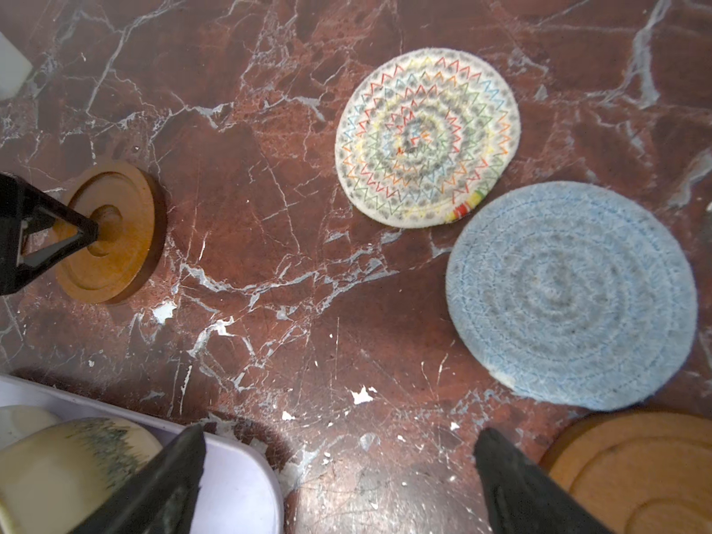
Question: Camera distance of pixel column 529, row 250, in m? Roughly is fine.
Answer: 0.17

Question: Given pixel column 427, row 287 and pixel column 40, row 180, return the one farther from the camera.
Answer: pixel column 40, row 180

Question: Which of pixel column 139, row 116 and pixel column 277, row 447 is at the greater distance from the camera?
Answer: pixel column 139, row 116

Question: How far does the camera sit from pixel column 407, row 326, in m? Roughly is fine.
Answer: 0.18

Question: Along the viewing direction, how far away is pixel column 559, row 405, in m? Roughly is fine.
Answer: 0.16

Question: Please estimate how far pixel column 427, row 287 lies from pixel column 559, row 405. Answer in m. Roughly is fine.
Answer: 0.08

